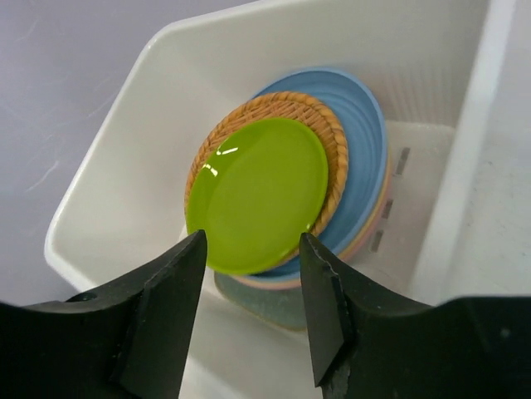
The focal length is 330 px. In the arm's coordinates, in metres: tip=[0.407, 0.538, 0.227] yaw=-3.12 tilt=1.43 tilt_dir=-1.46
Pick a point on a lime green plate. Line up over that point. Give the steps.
Lime green plate: at (257, 194)
Where the gripper would land: (328, 286)
Offset right in the picture ≈ -0.056 m
Offset up in the picture ≈ 0.086 m
Picture right, in the arm's axes = (cos(yaw), sin(yaw)) = (cos(-3.12), sin(-3.12)) = (-1.000, -0.022)
Picture up, in the arm's axes = (-sin(yaw), cos(yaw)) = (0.022, -1.000)
Move = offset right * picture right + offset up * picture up = -0.056 * (-1.000, -0.022) + 0.086 * (0.022, -1.000) = (0.058, -0.085) m
Target = tip + move = (0.407, 0.538) + (0.058, -0.085) = (0.465, 0.453) m
Distance to move = sqrt(0.058^2 + (-0.085)^2) = 0.103 m
Already lined up (within 0.02 m)? 0.103 >= 0.02, so no
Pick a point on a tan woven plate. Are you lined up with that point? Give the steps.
Tan woven plate: at (301, 107)
Where the gripper would land: (328, 286)
Offset right in the picture ≈ -0.009 m
Offset up in the picture ≈ 0.163 m
Picture right, in the arm's axes = (cos(yaw), sin(yaw)) = (cos(-3.12), sin(-3.12)) = (-1.000, -0.022)
Picture up, in the arm's axes = (-sin(yaw), cos(yaw)) = (0.022, -1.000)
Move = offset right * picture right + offset up * picture up = -0.009 * (-1.000, -0.022) + 0.163 * (0.022, -1.000) = (0.013, -0.163) m
Target = tip + move = (0.407, 0.538) + (0.013, -0.163) = (0.420, 0.375) m
Distance to move = sqrt(0.013^2 + (-0.163)^2) = 0.164 m
Lined up (within 0.02 m)? 0.164 >= 0.02, so no
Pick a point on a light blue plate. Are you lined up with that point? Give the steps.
Light blue plate: at (353, 103)
Where the gripper would land: (328, 286)
Offset right in the picture ≈ 0.037 m
Offset up in the picture ≈ 0.142 m
Picture right, in the arm's axes = (cos(yaw), sin(yaw)) = (cos(-3.12), sin(-3.12)) = (-1.000, -0.022)
Picture up, in the arm's axes = (-sin(yaw), cos(yaw)) = (0.022, -1.000)
Move = offset right * picture right + offset up * picture up = 0.037 * (-1.000, -0.022) + 0.142 * (0.022, -1.000) = (-0.034, -0.143) m
Target = tip + move = (0.407, 0.538) + (-0.034, -0.143) = (0.373, 0.395) m
Distance to move = sqrt((-0.034)^2 + (-0.143)^2) = 0.147 m
Lined up (within 0.02 m)? 0.147 >= 0.02, so no
